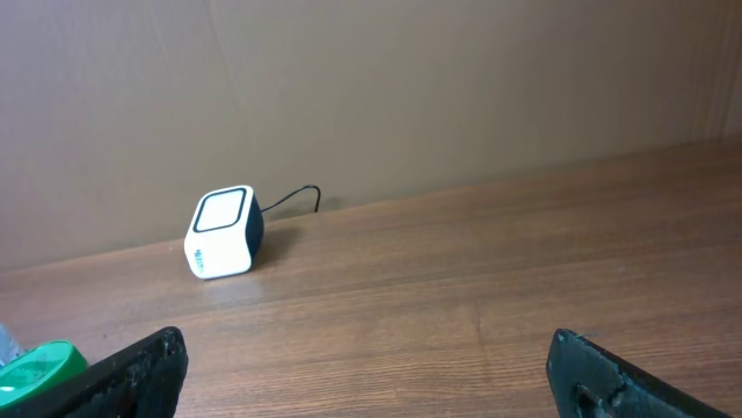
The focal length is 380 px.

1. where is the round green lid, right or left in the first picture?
Left.
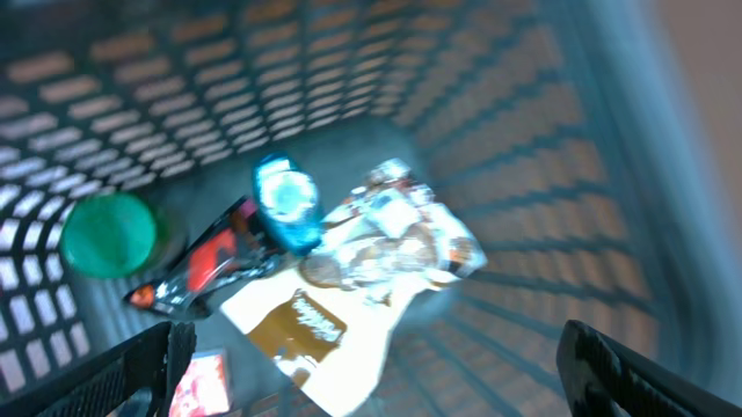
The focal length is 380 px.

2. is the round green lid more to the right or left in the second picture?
Left.
